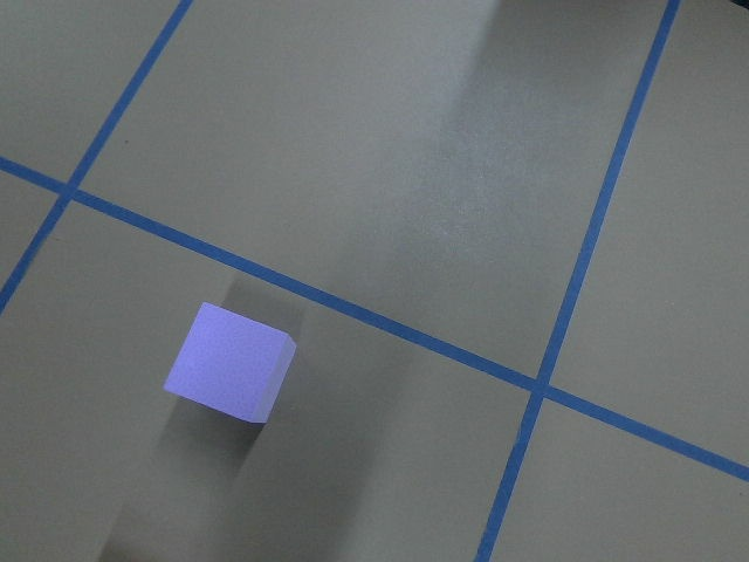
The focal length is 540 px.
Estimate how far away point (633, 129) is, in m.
0.466
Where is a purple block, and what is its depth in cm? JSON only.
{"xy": [228, 363], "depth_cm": 34.6}
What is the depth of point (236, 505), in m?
0.381
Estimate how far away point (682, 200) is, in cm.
45.1
